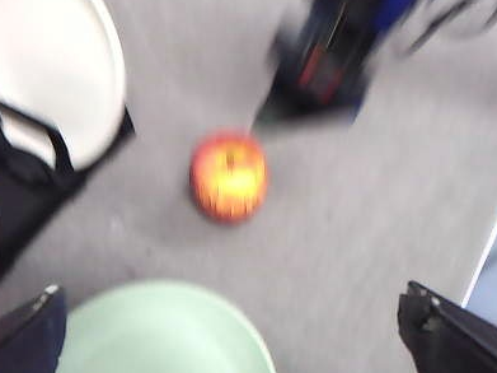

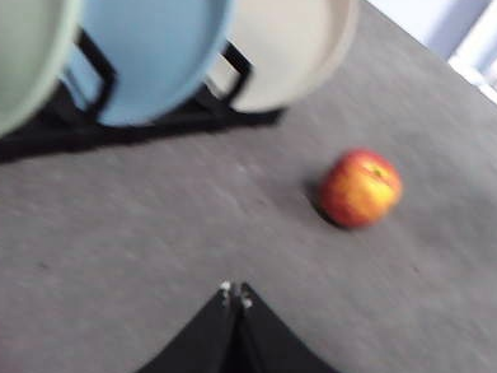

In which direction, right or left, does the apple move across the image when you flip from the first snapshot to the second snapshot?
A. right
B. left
A
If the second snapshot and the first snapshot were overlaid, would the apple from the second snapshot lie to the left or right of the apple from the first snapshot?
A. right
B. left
A
